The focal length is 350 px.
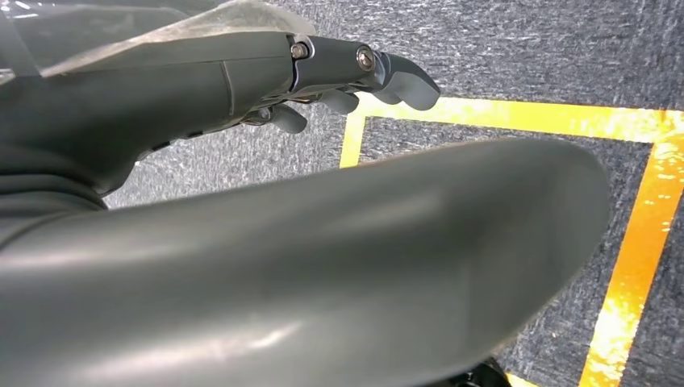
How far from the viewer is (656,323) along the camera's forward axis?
469mm

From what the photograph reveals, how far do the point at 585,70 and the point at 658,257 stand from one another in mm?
276

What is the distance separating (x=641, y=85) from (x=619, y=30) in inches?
3.26

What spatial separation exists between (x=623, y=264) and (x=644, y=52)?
28.9 cm

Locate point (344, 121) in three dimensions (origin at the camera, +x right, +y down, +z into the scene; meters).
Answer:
(0.004, -0.154, 0.719)

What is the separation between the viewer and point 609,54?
1.576 ft

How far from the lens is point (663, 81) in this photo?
1.487 ft

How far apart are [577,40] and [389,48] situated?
0.298m

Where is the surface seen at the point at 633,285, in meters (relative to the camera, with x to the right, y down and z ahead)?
(0.404, 0.123, 0.479)

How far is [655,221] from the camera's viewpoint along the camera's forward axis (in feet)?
1.520

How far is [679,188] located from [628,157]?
2.63 inches

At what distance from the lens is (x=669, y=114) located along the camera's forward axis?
0.451 m

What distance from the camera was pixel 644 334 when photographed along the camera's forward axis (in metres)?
0.477

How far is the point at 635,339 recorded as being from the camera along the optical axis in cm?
48.3

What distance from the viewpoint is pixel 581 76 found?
19.61 inches

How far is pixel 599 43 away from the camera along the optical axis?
485 millimetres

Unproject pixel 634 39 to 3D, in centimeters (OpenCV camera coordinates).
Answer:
(39.4, -21.2, 46.6)

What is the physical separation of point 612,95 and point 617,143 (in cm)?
6.7
